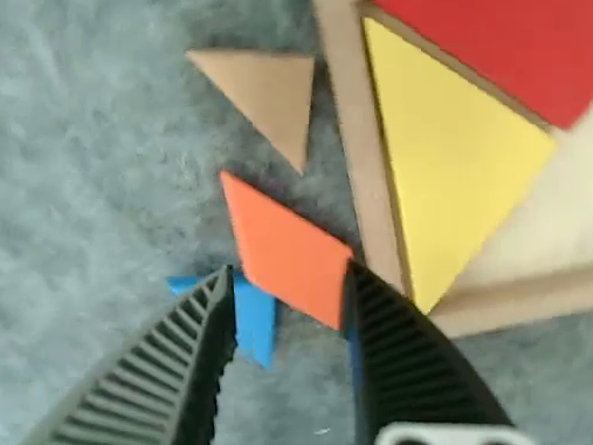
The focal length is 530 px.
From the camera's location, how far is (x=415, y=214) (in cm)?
15.0

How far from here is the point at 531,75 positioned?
0.135 m

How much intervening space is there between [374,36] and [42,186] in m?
0.101

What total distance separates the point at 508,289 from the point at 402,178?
5.2 cm

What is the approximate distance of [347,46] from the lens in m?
0.132

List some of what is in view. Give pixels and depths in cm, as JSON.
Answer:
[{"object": "tan triangle", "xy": [266, 95], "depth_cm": 13.8}]

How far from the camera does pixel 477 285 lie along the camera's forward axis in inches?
6.60

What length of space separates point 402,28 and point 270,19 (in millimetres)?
33

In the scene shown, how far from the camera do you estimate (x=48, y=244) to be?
0.160 meters

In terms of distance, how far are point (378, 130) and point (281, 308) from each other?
0.218ft

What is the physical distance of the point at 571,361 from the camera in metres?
0.187

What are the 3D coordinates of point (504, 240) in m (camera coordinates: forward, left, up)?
(0.161, -0.062, -0.005)

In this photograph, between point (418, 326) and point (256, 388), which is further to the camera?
point (256, 388)

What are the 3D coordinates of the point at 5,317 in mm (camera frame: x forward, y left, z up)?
(173, 96, -31)

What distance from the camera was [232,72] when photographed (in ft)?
0.436

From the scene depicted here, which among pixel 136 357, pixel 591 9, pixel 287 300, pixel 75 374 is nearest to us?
pixel 136 357

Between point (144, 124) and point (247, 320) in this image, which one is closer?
point (144, 124)

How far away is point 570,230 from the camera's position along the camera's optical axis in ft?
0.526
